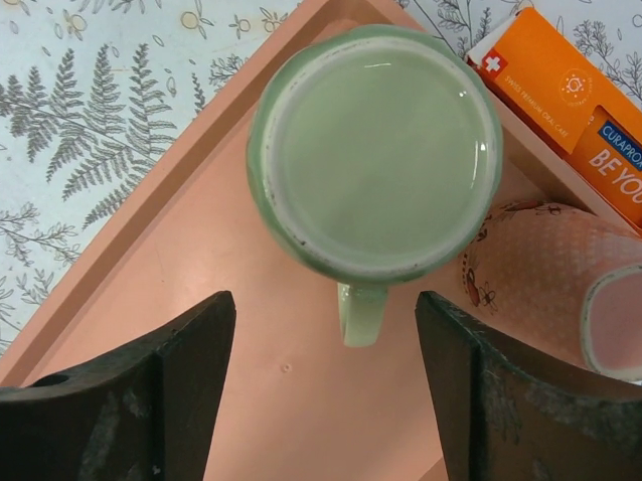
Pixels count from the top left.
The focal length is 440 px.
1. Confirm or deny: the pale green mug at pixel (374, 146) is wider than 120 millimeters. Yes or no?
no
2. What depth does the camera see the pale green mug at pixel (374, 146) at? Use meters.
0.130 meters from the camera.
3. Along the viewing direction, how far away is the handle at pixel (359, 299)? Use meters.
Estimated at 0.157 meters.
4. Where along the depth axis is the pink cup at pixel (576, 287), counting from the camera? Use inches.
Close to 5.8 inches.
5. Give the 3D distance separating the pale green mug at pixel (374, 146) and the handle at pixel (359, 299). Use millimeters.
Straight line: 56 millimeters.
